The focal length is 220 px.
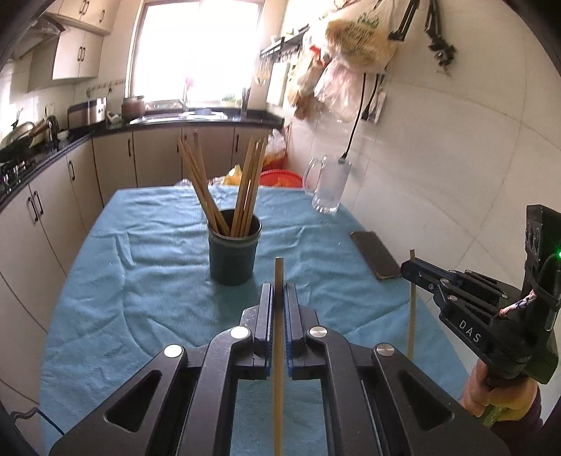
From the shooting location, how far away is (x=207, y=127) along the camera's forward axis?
1277 millimetres

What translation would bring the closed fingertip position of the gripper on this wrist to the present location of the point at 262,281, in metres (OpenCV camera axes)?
(-0.029, 0.047, 0.233)

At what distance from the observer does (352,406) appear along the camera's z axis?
0.043 m

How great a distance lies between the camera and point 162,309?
274mm

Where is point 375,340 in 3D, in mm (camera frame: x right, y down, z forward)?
(156, 172, 293)

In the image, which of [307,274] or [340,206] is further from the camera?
[340,206]

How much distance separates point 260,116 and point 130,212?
4.910 ft

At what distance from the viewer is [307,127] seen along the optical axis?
1075 millimetres

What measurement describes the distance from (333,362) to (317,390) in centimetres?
22.4

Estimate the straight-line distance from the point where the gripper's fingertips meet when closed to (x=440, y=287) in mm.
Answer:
129

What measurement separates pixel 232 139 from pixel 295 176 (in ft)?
2.131

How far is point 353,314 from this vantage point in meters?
0.334

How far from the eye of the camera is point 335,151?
2.853 feet

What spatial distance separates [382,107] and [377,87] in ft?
0.272

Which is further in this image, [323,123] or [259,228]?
[323,123]

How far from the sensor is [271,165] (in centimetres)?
135.2

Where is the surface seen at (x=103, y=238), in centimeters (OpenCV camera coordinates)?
(-37.8, 1.0, 35.1)

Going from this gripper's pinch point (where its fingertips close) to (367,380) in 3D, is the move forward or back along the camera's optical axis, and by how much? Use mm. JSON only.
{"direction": "back", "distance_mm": 69}

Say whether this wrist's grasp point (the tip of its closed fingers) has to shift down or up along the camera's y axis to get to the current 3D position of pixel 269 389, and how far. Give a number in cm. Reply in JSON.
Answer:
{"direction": "down", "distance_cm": 15.7}

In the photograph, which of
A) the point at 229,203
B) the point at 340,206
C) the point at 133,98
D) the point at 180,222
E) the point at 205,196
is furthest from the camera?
the point at 133,98

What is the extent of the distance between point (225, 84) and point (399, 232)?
75.48 inches

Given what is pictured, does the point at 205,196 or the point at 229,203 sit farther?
the point at 229,203

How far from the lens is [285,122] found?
136.5 cm

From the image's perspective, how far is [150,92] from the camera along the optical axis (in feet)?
4.664

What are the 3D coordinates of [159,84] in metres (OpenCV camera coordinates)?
(-1.107, -1.373, 1.401)

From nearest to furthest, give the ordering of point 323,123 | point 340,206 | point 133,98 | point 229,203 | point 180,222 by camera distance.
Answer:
point 180,222
point 229,203
point 340,206
point 323,123
point 133,98

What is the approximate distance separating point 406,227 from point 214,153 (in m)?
1.316
